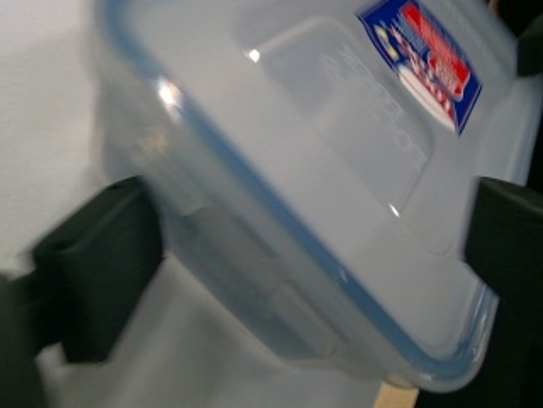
I need to know which is nearer the camera, the surface at (29, 289) or the surface at (31, 92).
1. the surface at (31, 92) 2. the surface at (29, 289)
=> 2.
Report the depth value at the surface at (211, 357).
1. 0.040 m 2. 0.125 m 3. 0.071 m 4. 0.023 m
=> 2.
What distance separates the surface at (29, 289) from the surface at (48, 138)?
1. 0.124 m 2. 0.181 m 3. 0.085 m
=> 3.
